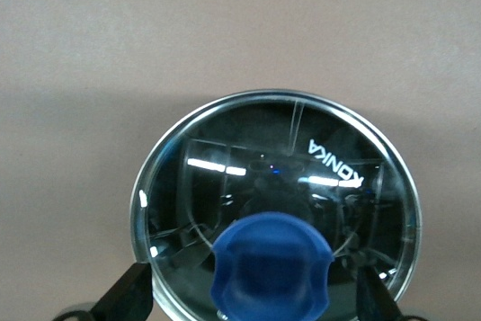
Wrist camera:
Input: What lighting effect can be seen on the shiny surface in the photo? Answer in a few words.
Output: Bright reflections of overhead lights
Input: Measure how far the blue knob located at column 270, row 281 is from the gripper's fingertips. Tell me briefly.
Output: About 0.009 m straight-line.
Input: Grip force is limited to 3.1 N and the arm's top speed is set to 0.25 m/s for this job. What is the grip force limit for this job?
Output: 3.1 N
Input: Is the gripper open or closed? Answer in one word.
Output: Open
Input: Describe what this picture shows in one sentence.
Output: A round glass lid with a metal rim and a blue knob rests on a plain beige surface, with dark gripper fingers at the bottom edge.
